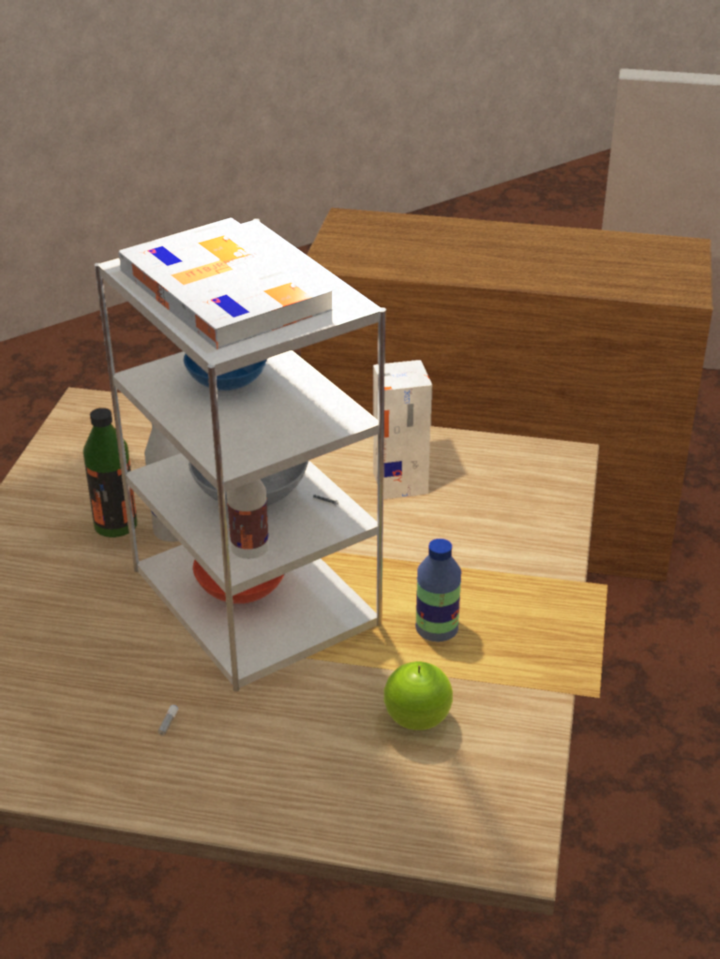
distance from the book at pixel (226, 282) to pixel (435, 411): 1.58 meters
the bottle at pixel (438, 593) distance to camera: 1.72 meters
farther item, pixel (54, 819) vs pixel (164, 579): pixel (164, 579)
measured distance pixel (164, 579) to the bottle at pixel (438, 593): 0.39 meters
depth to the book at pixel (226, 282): 1.52 meters
